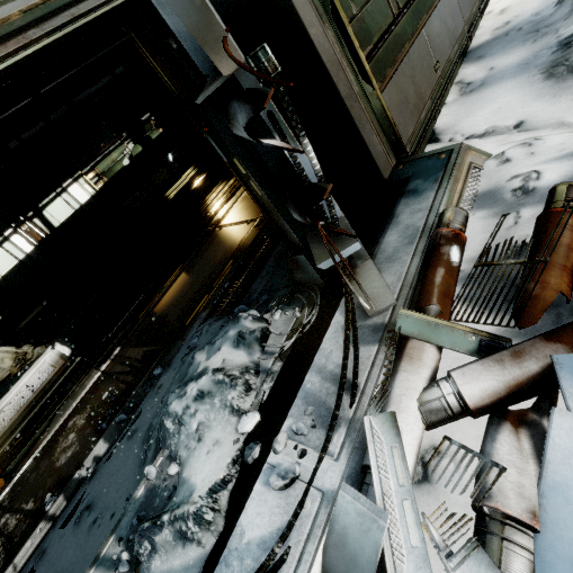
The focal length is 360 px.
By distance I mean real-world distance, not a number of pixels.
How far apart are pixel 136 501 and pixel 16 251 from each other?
779cm

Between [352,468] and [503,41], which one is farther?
[503,41]

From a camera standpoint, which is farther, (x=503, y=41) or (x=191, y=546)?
(x=503, y=41)

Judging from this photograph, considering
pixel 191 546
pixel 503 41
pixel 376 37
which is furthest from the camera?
pixel 503 41

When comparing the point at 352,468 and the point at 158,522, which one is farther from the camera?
the point at 158,522

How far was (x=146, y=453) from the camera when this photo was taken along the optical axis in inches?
146

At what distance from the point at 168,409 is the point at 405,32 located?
16.7 feet

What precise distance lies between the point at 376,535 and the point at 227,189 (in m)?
8.44

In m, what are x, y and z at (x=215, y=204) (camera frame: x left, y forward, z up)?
(1.80, 8.94, 2.11)

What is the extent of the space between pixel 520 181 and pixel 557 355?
1874mm

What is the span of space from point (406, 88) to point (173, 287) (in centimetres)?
511

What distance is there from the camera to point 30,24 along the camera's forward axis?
1.92 metres

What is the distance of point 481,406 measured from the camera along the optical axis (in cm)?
222

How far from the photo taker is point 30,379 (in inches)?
276

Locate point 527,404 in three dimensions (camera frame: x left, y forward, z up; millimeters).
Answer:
(-1466, 2305, -709)

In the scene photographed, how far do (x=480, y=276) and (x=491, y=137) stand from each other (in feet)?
7.46

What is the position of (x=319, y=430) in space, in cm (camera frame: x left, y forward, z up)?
(-22, 259, -99)

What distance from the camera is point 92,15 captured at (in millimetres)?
1952

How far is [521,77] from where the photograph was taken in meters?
4.59

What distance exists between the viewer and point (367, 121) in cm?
396

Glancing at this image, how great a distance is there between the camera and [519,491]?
1.81 metres

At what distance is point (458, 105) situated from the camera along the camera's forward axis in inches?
195

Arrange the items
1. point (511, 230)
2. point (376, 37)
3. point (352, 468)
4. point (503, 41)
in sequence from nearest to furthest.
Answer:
point (352, 468) < point (511, 230) < point (376, 37) < point (503, 41)
